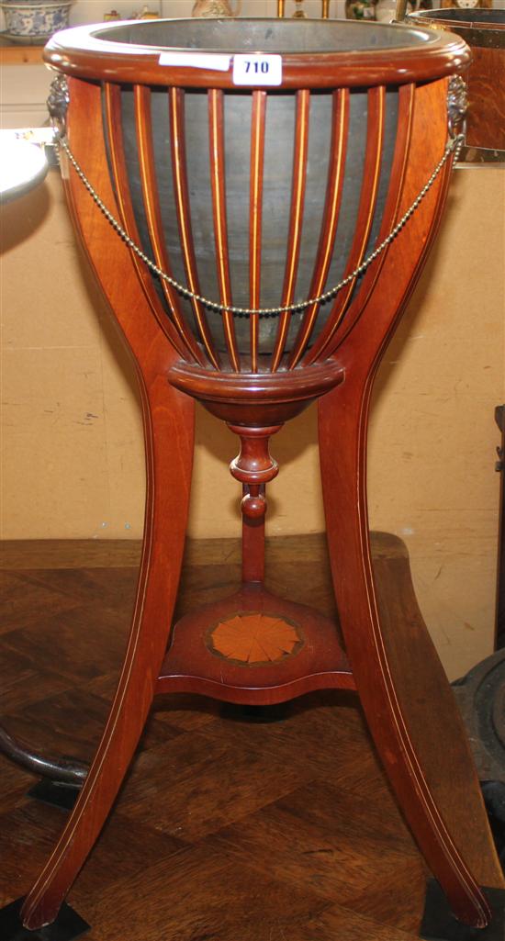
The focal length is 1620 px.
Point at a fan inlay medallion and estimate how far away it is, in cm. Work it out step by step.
Position in the image: (255, 639)
Endpoints: (207, 639), (303, 639)
Apparent size = 303 − 207 = 96 px
Actual size ≈ 10.2 cm
Distance from the camera = focal length × actual size ÷ apparent size = 1620 × 10.2 ÷ 96 = 172.1 cm
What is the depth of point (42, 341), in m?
2.267
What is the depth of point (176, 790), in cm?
177.3
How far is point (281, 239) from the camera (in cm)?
140.2
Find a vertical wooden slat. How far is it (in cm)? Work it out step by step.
Position in the image: (222, 218)
Endpoints: (214, 88), (236, 371)
Apparent size = √((236 − 214)² + (371 − 88)²) = 284 px
Actual size ≈ 23.7 cm
Distance from the camera = focal length × actual size ÷ apparent size = 1620 × 23.7 ÷ 284 = 135.2 cm
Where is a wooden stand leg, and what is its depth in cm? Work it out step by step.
Position in the image: (134, 661)
Endpoints: (51, 920), (191, 405)
Apparent size = √((191 − 51)² + (920 − 405)²) = 534 px
Actual size ≈ 51.5 cm
Distance from the camera = focal length × actual size ÷ apparent size = 1620 × 51.5 ÷ 534 = 156.2 cm
